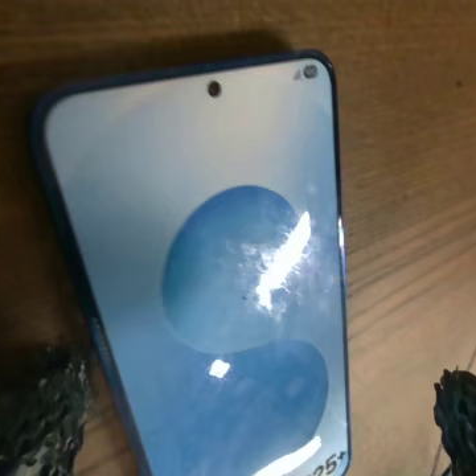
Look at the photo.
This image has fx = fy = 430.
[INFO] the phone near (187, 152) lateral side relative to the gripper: Left.
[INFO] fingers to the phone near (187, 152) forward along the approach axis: 2 cm.
